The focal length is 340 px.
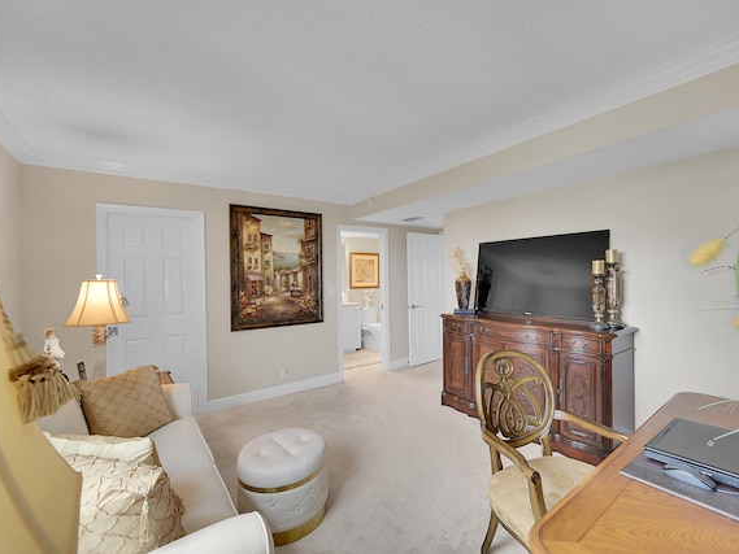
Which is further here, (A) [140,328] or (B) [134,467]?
(A) [140,328]

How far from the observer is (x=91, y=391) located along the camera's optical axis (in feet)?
6.72

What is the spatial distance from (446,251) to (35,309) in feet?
12.9

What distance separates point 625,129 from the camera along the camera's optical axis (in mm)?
1971

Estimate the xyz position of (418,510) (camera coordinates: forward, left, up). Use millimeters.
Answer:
(2059, -301, -1405)

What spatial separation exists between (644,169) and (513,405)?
213cm

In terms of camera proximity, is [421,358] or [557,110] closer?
[557,110]

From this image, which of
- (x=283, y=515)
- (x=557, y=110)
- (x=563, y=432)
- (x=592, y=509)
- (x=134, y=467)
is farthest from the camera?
(x=563, y=432)

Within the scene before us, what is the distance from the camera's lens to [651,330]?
2494 millimetres

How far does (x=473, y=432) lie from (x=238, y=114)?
10.2 ft

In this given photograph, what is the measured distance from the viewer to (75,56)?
1.76 meters

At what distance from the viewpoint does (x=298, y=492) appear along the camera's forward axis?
1876 millimetres

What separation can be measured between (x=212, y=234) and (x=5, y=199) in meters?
1.49

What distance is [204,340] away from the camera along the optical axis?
3.72 metres

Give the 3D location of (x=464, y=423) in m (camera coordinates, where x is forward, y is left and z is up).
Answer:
(3.18, -0.89, -1.37)

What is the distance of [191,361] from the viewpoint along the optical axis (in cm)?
373

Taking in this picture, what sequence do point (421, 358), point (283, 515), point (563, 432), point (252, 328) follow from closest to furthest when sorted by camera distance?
point (283, 515), point (563, 432), point (252, 328), point (421, 358)

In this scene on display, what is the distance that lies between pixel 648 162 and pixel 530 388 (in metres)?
1.93

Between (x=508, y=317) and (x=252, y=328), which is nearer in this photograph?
(x=508, y=317)

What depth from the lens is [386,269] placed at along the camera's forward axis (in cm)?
506

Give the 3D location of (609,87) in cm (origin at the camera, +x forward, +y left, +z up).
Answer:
(194, -141, 111)

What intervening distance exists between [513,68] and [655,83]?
32.1 inches

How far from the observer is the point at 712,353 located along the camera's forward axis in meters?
2.21
